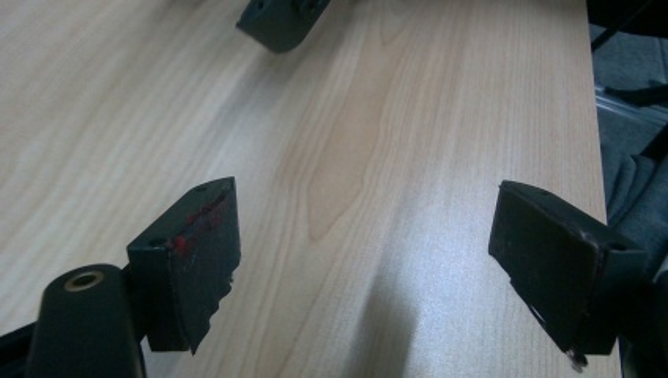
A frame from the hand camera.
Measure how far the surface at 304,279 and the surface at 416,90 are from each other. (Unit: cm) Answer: Roughly 11.8 cm
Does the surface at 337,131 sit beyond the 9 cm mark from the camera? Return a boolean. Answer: True
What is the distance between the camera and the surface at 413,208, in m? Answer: Roughly 0.152 m
